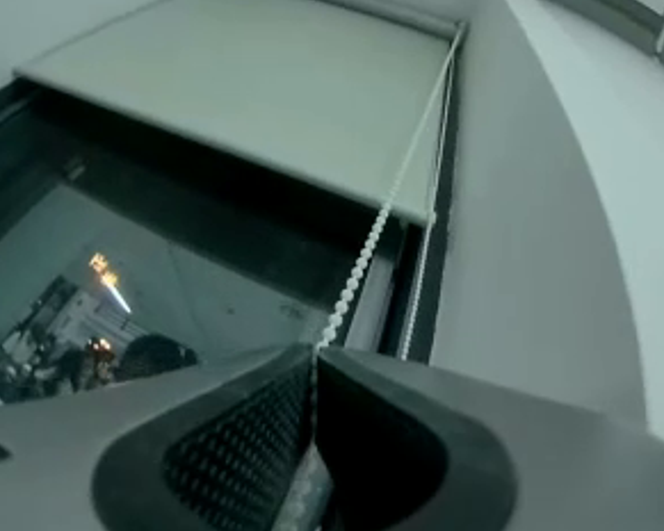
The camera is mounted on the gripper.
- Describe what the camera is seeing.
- The camera looks up at a dark window with a pale roller blind pulled partway down and a beaded chain hanging at its right side. The glass shows a dim view of a room with bright lights, and a plain wall is on the right. Two gripper fingers with dark openings reach in from the bottom, with the chain running between them.
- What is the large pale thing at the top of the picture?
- A roller blind
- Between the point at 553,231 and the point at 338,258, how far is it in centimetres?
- approx 25.4 cm
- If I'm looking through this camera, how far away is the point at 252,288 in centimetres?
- That's 37.4 cm.
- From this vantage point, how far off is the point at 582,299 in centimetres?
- 16.4 cm, roughly.
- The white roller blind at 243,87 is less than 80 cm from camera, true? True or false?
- True.
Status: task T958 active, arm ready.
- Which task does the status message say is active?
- T958
